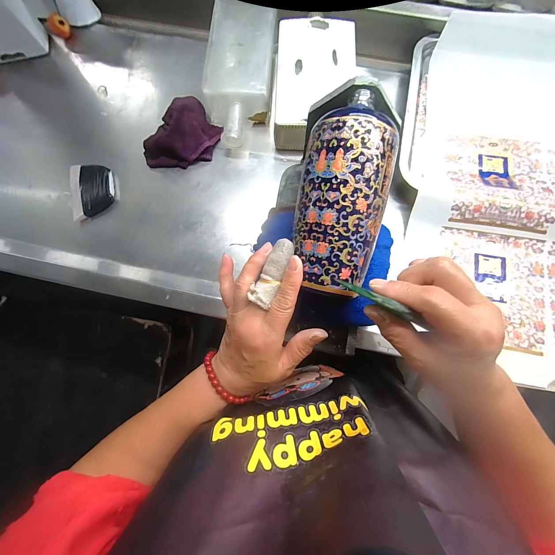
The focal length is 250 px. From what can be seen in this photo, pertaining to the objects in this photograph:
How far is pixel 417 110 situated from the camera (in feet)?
1.186

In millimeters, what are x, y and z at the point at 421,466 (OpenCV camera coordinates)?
(112, 146, 196)

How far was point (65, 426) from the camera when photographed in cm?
69.8

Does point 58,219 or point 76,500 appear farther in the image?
point 58,219

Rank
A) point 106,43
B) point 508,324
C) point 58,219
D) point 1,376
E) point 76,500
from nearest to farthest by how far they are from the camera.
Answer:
point 76,500
point 508,324
point 58,219
point 106,43
point 1,376

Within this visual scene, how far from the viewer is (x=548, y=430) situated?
713mm

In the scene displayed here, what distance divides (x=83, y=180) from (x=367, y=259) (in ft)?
1.290

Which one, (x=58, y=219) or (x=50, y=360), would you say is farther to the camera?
(x=50, y=360)

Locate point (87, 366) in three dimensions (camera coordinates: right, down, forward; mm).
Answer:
(-528, 248, 703)

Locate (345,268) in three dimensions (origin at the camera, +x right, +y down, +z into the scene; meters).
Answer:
(0.060, -0.008, 0.223)

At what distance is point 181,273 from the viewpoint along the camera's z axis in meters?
0.337

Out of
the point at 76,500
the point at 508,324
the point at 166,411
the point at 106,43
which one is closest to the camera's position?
the point at 76,500

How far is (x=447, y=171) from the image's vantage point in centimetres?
34.4

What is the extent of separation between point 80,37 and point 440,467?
0.740 m

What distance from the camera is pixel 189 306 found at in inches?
12.67

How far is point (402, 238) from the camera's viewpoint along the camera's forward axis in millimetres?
341

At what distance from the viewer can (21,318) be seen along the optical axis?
0.725 m

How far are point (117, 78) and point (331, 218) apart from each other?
0.438 meters

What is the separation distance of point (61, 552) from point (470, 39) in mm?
690

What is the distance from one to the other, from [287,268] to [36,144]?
488 millimetres

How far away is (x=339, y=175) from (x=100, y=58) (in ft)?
1.551

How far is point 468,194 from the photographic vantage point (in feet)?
1.050

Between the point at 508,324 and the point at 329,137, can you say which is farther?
the point at 508,324
